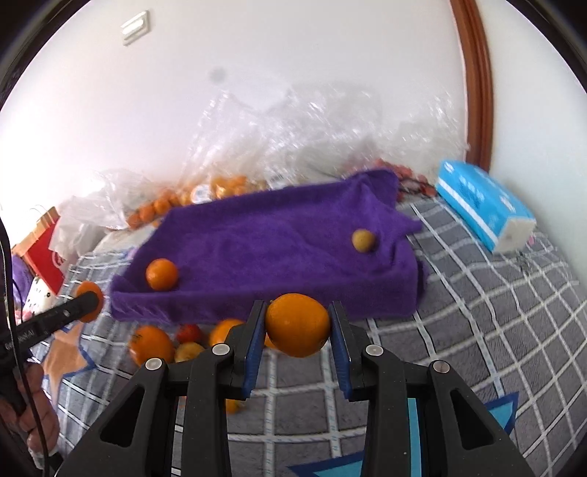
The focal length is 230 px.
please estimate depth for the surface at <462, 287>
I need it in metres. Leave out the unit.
0.175
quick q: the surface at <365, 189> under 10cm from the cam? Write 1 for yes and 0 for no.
0
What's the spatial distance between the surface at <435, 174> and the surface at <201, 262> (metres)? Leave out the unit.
0.451
